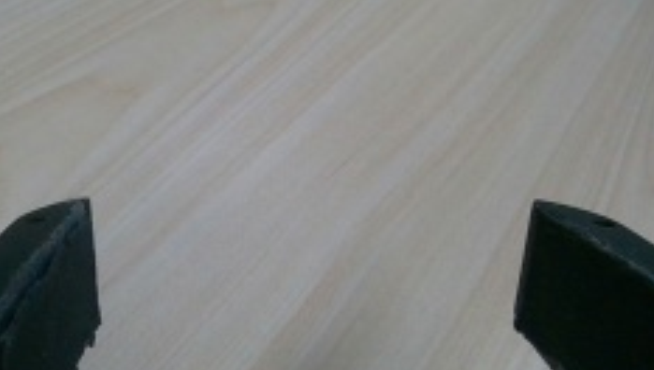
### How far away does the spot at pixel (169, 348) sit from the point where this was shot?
around 6.4 inches

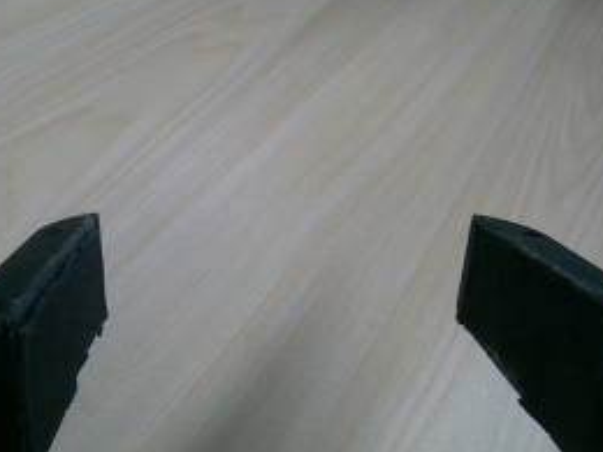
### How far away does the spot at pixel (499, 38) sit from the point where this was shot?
around 12.4 inches

